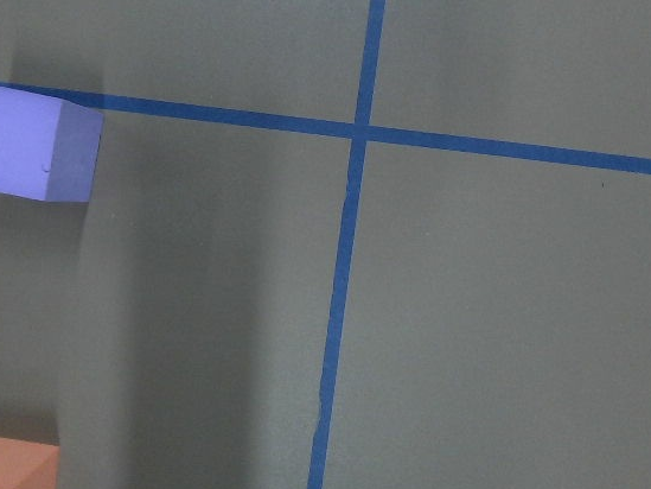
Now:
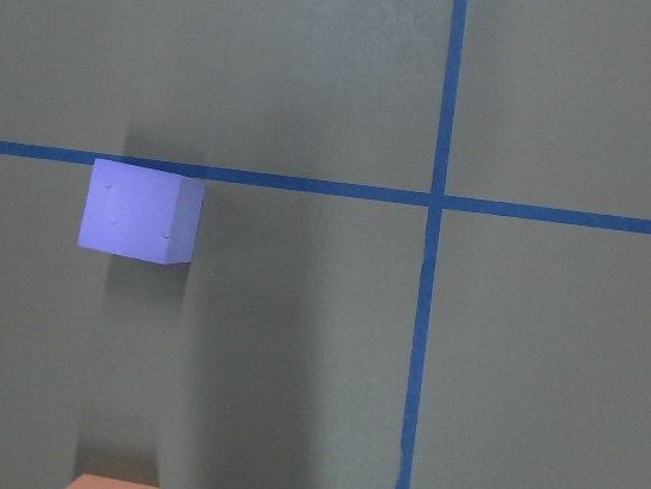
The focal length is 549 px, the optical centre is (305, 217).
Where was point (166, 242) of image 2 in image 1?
[46, 176]
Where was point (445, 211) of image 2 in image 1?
[370, 144]
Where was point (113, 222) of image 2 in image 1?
out of view
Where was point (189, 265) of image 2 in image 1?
[86, 205]
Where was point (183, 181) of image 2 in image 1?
[66, 106]
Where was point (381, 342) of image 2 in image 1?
[299, 287]
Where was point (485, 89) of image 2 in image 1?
[415, 7]
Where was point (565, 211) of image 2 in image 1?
[498, 143]
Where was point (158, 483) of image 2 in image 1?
[58, 441]
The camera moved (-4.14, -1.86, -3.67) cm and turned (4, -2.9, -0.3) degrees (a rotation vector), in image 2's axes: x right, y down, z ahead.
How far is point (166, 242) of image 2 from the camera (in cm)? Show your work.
Same point in image 1: (46, 176)
Lens distortion: small
With the camera's turn undone = (46, 176) rotated by (-4, 2.9, 0.3) degrees = (80, 214)
Disparity in x = 80 - 166 = -86 px
Pixels from centre = 80 - 305 = -225 px
Depth = (focal length * move right - pixels from centre * move ahead) / disparity = (549 * (-4.14) - (-225) * (-3.67)) / (-86) = (-2272.86 - 825.75) / (-86) = -3098.61 / (-86) = 36.0 cm
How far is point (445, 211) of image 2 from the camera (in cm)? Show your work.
Same point in image 1: (370, 144)
Lens distortion: small
With the camera's turn undone = (370, 144) rotated by (-4, 2.9, 0.3) degrees = (398, 183)
Disparity in x = 398 - 445 = -47 px
Pixels from centre = 398 - 305 = 93 px
Depth = (focal length * move right - pixels from centre * move ahead) / disparity = (549 * (-4.14) - 93 * (-3.67)) / (-47) = (-2272.86 - (-341.31)) / (-47) = -1931.55 / (-47) = 41.1 cm
